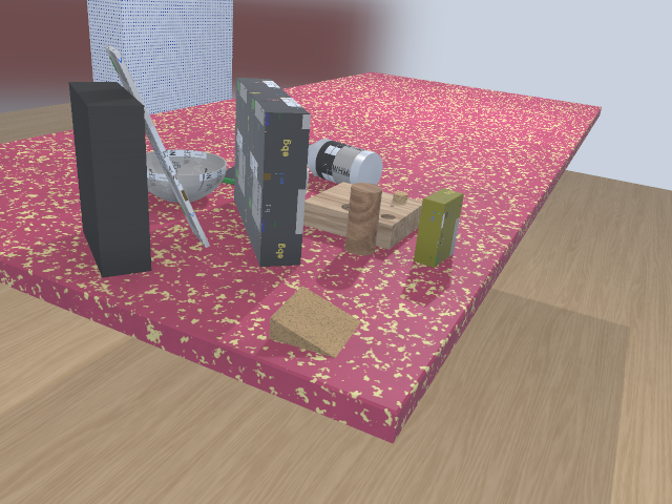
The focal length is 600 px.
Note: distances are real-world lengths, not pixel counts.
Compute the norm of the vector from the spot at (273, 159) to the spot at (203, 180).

196 mm

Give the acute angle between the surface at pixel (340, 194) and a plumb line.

90 degrees

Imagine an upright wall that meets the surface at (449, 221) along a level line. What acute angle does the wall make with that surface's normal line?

90 degrees

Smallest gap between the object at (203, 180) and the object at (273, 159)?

11 mm

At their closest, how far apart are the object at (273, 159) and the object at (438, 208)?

130 mm

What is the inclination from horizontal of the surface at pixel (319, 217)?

90 degrees

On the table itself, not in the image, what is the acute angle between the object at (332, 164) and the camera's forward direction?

52 degrees

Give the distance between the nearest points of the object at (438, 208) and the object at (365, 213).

46 mm

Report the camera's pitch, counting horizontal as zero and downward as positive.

24 degrees

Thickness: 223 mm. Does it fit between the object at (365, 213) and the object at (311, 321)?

No

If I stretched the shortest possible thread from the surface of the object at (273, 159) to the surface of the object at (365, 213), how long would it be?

61 mm

